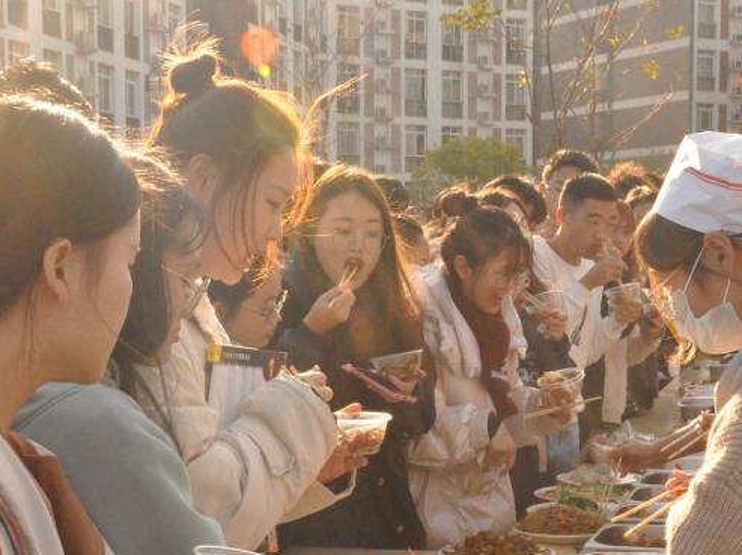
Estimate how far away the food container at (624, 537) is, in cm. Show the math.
Edge pixels: (584, 544), (665, 540)
True span ≈ 26.1 cm
Span in pixels = √((665 - 584)² + (544 - 540)²) = 81 px
Focal length ≈ 1300 px
Distance = focal length × true span / span in pixels = 1300 × 26.1 / 81 = 418.9 cm
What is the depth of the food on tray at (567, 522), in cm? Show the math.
Edge pixels: (520, 519), (604, 521)
True span ≈ 29.1 cm
Span in pixels = √((604 - 520)² + (521 - 519)²) = 84 px
Distance = focal length × true span / span in pixels = 1300 × 29.1 / 84 = 450.4 cm
